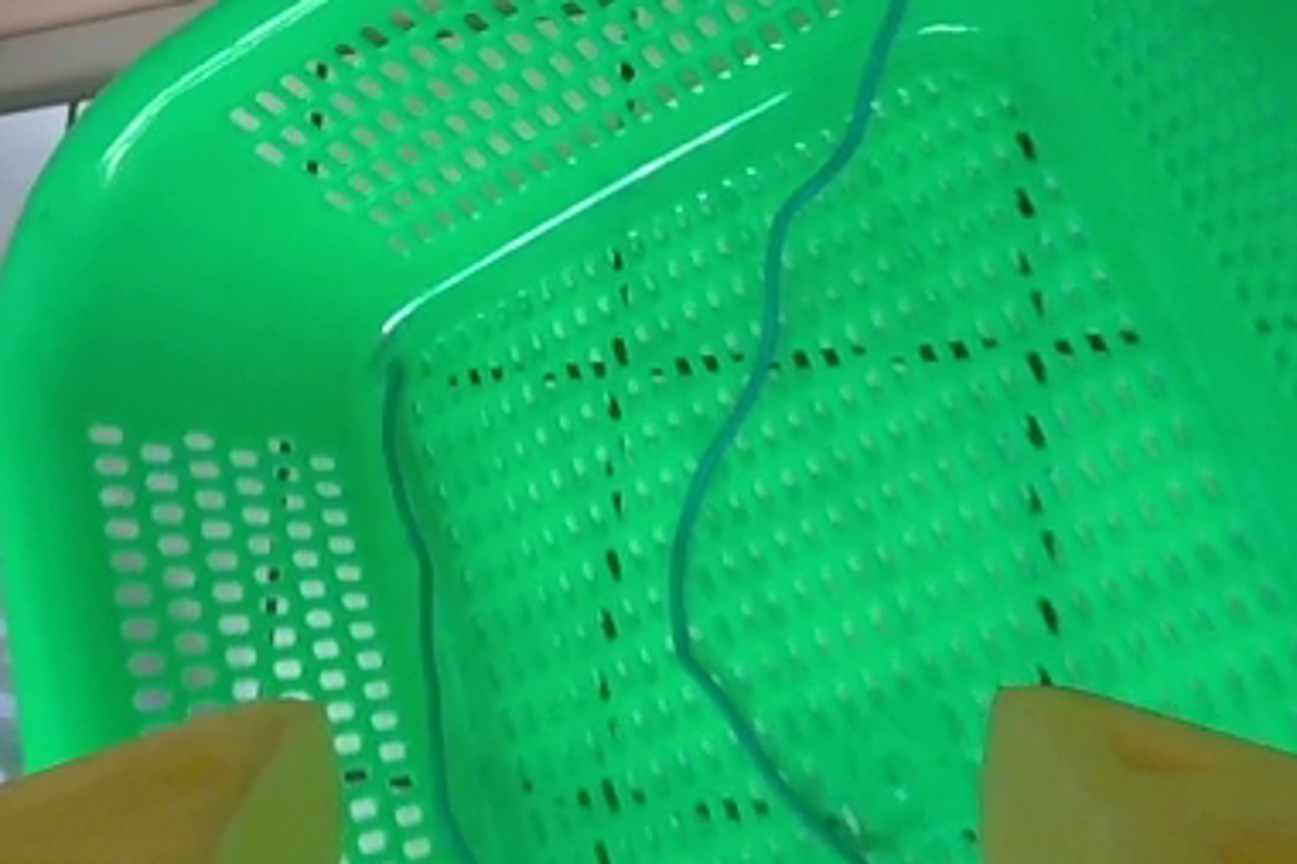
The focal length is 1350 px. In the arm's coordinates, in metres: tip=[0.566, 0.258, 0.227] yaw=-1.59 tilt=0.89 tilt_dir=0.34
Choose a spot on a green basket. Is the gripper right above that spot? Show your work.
Green basket: pixel (1179, 404)
Spot straight below the gripper: (1066, 752)
Offset right in the image ≈ 0.032 m
Offset up in the image ≈ 0.067 m
Image right, in the arm's axes = (cos(yaw), sin(yaw)) = (cos(-1.59), sin(-1.59)) = (-0.019, -1.000)
Image up, in the arm's axes = (-sin(yaw), cos(yaw)) = (1.000, -0.019)
Move = offset right · image right + offset up · image up = 0.032 · (-0.019, -1.000) + 0.067 · (1.000, -0.019) = (0.066, -0.033) m
Target = tip + move = (0.566, 0.258) + (0.066, -0.033) = (0.632, 0.225) m
Distance to move = √(0.066² + (-0.033)²) = 0.074 m
Lined up (within 0.02 m)? 0.074 ≥ 0.02, so no
